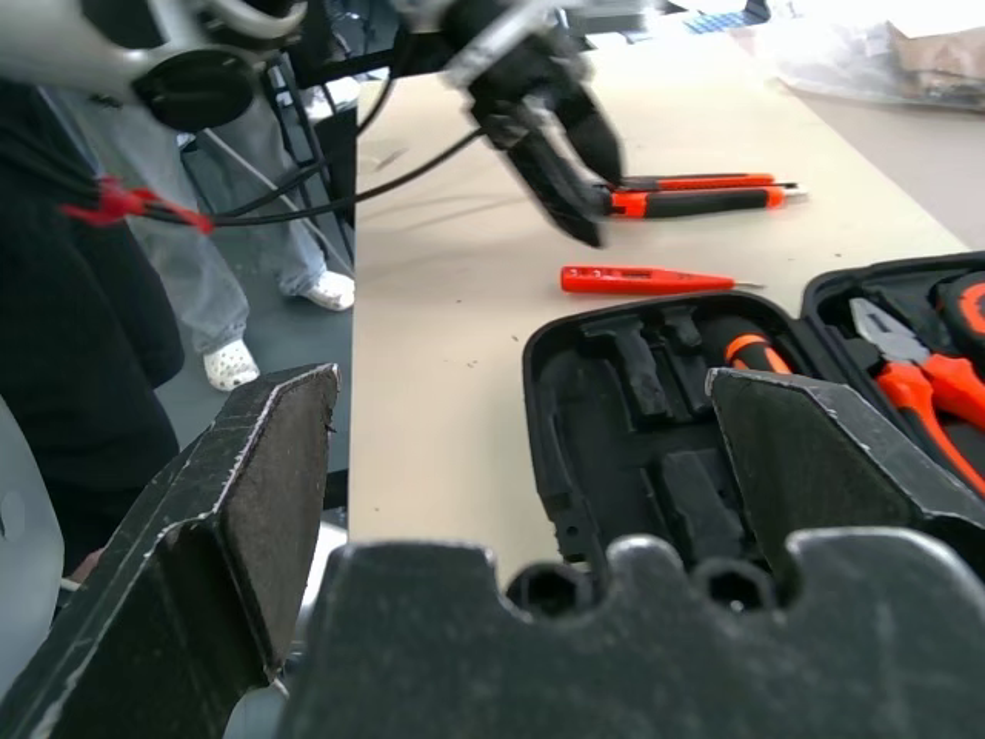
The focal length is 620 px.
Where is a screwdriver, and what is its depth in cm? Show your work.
Location: (579, 277)
Endpoints: (560, 278), (760, 285)
Size in the image = √((760 − 560)² + (285 − 278)²) = 200 px
Real size ≈ 11.8 cm
Distance from the camera = focal length × real size ÷ size in the image = 620 × 11.8 ÷ 200 = 36.6 cm
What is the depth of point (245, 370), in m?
1.40
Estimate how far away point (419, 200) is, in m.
0.47
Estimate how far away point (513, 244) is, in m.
0.42
